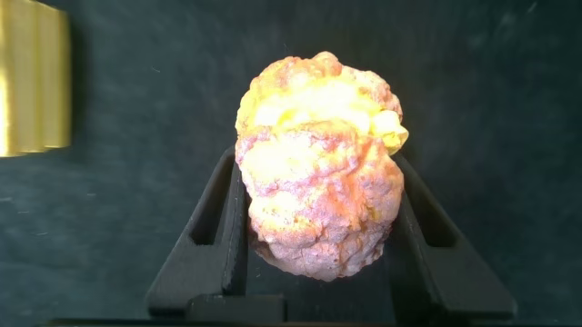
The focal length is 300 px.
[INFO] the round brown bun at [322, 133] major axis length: 85 mm.
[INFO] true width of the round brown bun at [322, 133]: 59 mm.
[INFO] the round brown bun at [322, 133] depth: 94 mm.
